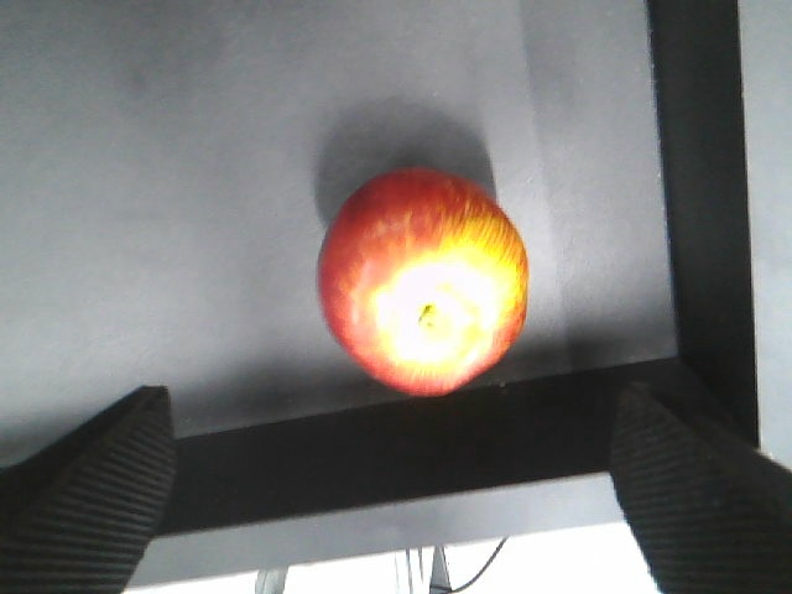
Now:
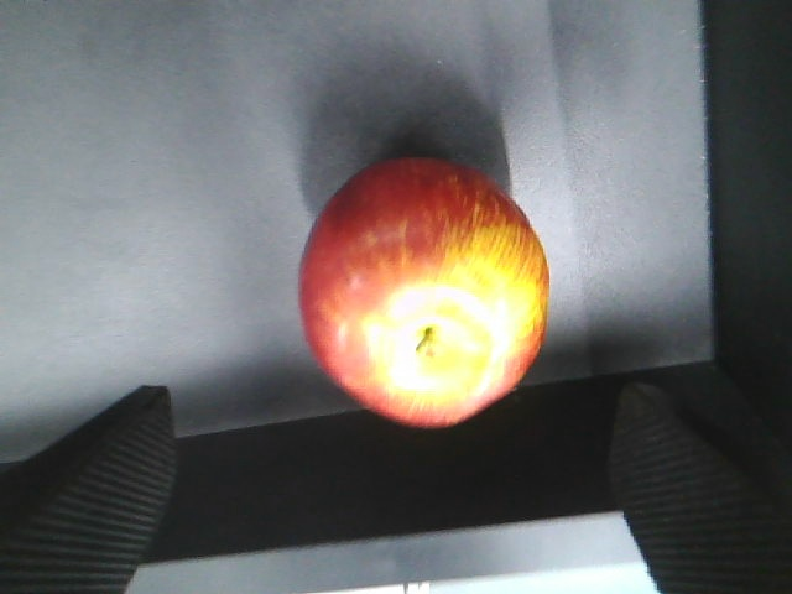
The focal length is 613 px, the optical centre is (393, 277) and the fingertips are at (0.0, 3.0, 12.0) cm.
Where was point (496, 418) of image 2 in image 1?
[485, 404]
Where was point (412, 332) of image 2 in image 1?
[414, 308]
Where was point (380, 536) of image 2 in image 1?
[385, 502]
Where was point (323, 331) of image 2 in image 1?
[340, 305]
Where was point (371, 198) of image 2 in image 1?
[381, 196]
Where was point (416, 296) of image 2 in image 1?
[418, 273]
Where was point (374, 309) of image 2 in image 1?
[383, 284]
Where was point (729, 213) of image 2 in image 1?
[682, 221]
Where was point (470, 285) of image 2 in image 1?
[463, 264]
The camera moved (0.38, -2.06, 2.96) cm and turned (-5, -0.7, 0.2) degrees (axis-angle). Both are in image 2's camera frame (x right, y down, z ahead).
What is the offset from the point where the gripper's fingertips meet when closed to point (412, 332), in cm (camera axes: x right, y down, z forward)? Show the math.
Match in image 1: (414, 308)
Lens distortion: small
With the camera's turn undone = (414, 308) rotated by (5, 0.7, -0.2) degrees = (422, 254)
Disparity in y = 254 - 332 = -78 px
Pixels from centre = 254 - 277 = -23 px
Depth = (focal length * move down - pixels from centre * move ahead) / disparity = (613 * (-2.06) - (-23) * 2.96) / (-78) = (-1262.78 - (-68.08)) / (-78) = -1194.7 / (-78) = 15.3 cm
Right of the camera = (x - centre x) * depth / focal length = (412 - 393) * 15.3 / 613 = 0.5 cm
Down from the camera = (y - centre y) * depth / focal length = (332 - 277) * 15.3 / 613 = 1.4 cm
Offset = (right, down, depth) - fingertips = (0.5, 1.4, 15.3) - (0.0, 3.0, 12.0) = (0.5, -1.6, 3.3) cm
Would closing now pinch that exact spot? no
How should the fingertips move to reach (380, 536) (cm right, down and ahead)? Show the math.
Match in image 1: (385, 502)
Lens distortion: small
With the camera's turn undone = (385, 502) rotated by (5, 0.7, -0.2) degrees = (393, 443)
Disparity in y = 443 - 536 = -93 px
Pixels from centre = 443 - 277 = 166 px
Depth = (focal length * move down - pixels from centre * move ahead) / disparity = (613 * (-2.06) - 166 * 2.96) / (-93) = (-1262.78 - 491.36) / (-93) = -1754.14 / (-93) = 18.9 cm
Right of the camera = (x - centre x) * depth / focal length = (380 - 393) * 18.9 / 613 = -0.4 cm
Down from the camera = (y - centre y) * depth / focal length = (536 - 277) * 18.9 / 613 = 8.0 cm
Offset = (right, down, depth) - fingertips = (-0.4, 8.0, 18.9) - (0.0, 3.0, 12.0) = (-0.4, 5.0, 6.9) cm
Would closing now pinch that exact spot? no
